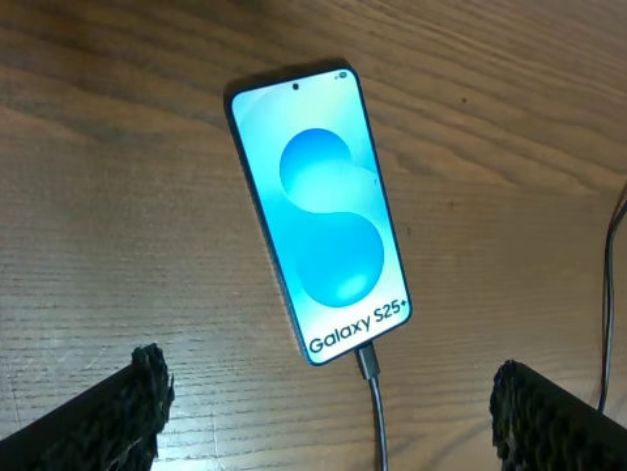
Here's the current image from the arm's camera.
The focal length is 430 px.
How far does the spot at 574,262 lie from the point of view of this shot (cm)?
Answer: The spot at 574,262 appears at a camera distance of 34.1cm.
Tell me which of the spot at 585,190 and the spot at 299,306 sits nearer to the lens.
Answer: Weighing the spot at 585,190 against the spot at 299,306 for camera distance, the nearer is the spot at 299,306.
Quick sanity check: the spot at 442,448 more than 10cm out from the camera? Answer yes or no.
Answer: Yes
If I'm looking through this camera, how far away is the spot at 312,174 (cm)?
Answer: The depth of the spot at 312,174 is 22.7cm.
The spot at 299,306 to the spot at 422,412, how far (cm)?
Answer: Measured in 3D, the distance from the spot at 299,306 to the spot at 422,412 is 13.2cm.
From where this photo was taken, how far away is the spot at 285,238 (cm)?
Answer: The distance from the camera to the spot at 285,238 is 22.6cm.
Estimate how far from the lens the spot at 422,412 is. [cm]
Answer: Relative to the camera, the spot at 422,412 sits at a depth of 29.2cm.
